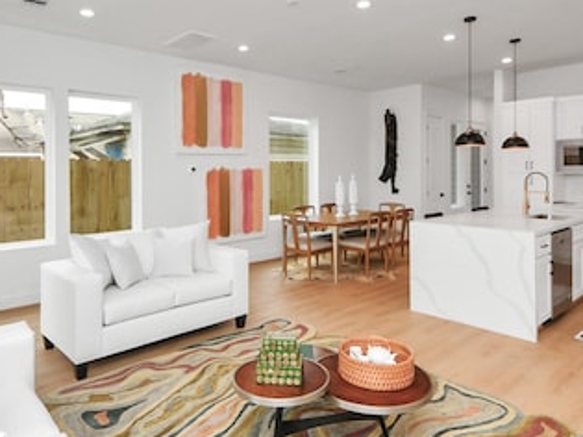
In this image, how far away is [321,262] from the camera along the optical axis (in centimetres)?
688

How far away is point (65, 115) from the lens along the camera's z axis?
481 cm

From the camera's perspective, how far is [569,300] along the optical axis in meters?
4.48

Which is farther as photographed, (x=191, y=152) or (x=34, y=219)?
(x=191, y=152)

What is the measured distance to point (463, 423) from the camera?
269 centimetres

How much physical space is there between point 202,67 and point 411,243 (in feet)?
11.2

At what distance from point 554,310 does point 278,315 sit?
92.0 inches

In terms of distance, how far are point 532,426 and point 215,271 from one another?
247cm

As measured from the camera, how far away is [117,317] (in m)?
3.30

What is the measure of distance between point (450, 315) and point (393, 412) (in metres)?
2.41

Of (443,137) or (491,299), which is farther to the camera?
(443,137)

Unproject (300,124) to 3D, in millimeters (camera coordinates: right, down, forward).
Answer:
(128, -1522, 7461)

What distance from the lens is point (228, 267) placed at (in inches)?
159

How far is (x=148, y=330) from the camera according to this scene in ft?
11.4

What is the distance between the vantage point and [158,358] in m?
3.46

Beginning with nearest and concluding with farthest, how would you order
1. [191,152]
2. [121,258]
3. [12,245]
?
1. [121,258]
2. [12,245]
3. [191,152]

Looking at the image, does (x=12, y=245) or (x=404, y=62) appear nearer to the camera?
(x=12, y=245)

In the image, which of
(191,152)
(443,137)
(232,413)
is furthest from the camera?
(443,137)

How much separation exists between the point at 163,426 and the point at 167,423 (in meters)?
0.03

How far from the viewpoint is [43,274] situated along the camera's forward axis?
3542 mm

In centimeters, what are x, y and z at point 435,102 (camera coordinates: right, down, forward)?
(244, -201, 805)

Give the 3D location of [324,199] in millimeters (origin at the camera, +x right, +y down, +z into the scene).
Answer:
(518, -359, 7754)

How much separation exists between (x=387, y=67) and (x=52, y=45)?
13.9 feet
